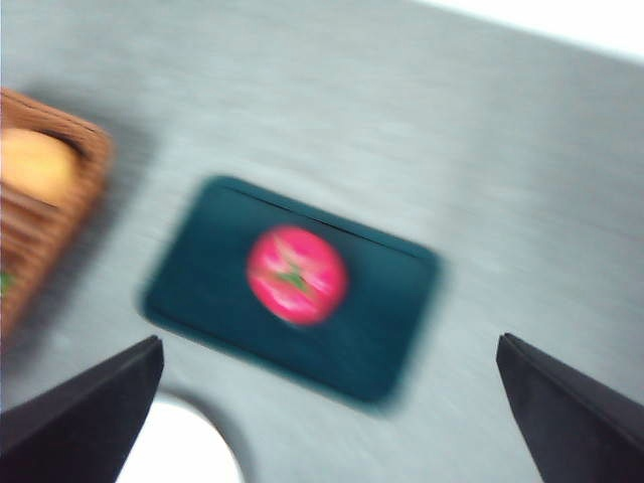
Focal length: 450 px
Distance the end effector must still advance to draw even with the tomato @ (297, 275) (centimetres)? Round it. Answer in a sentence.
The approach depth from the fingertips to the tomato @ (297, 275) is about 23 centimetres.
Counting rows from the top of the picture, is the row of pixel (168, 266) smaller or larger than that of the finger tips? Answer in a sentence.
The row number is smaller for pixel (168, 266).
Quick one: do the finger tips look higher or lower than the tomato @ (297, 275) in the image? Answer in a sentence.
The finger tips are lower in the image.
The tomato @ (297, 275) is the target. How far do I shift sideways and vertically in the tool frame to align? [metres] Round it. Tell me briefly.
Shift 0.03 metres to the left and 0.09 metres down.
